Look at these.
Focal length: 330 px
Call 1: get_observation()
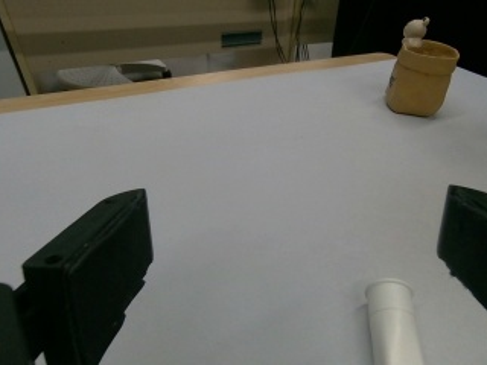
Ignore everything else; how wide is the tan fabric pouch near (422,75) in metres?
0.068 meters
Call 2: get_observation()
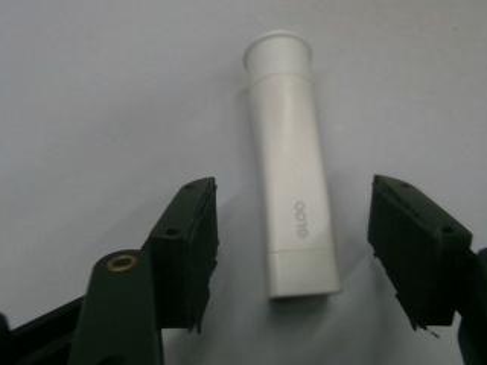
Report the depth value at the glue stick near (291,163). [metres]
0.102 meters
